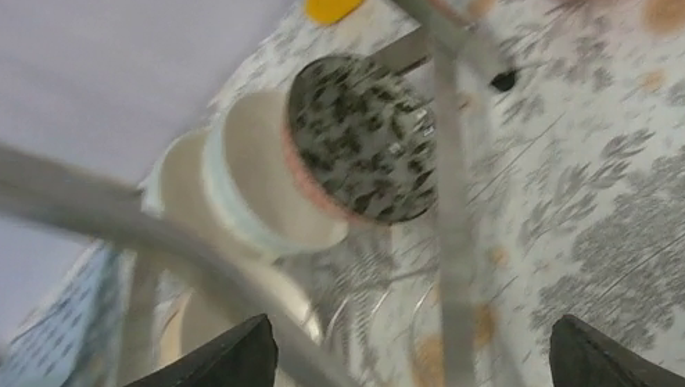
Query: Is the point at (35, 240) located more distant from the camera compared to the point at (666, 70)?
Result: Yep
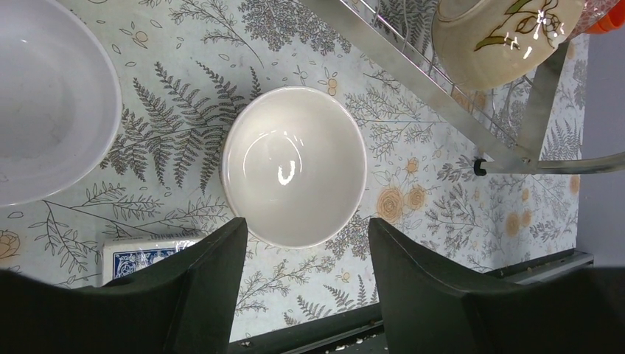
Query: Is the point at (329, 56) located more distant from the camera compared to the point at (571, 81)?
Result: Nope
